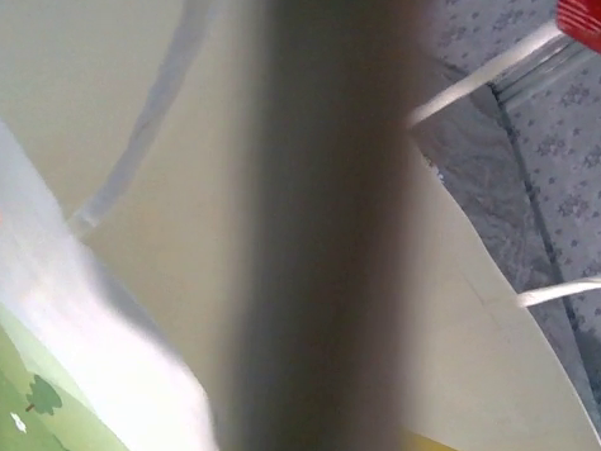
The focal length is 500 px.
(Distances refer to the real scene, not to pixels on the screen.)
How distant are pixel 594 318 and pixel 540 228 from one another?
6.53 inches

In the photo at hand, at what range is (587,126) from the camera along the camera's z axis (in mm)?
791

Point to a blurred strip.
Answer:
[332, 227]

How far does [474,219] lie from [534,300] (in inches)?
5.74

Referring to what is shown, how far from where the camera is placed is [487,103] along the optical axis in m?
0.830

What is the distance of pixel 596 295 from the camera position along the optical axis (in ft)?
2.459

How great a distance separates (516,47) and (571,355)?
495mm

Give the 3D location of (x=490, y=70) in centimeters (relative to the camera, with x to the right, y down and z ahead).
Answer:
(32.9, -26.9, 85.9)

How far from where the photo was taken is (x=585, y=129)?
0.792 m

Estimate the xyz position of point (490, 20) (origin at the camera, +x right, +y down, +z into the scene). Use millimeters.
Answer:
(286, -308, 748)

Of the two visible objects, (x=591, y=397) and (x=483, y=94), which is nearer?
(x=591, y=397)

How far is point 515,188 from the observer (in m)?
0.768

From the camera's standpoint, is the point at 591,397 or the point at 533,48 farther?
the point at 533,48

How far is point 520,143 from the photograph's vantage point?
88.7 centimetres

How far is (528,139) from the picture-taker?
0.878 meters

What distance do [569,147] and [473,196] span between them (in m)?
0.261

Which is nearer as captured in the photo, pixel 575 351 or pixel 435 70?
pixel 575 351

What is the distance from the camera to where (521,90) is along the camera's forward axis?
2.904 ft
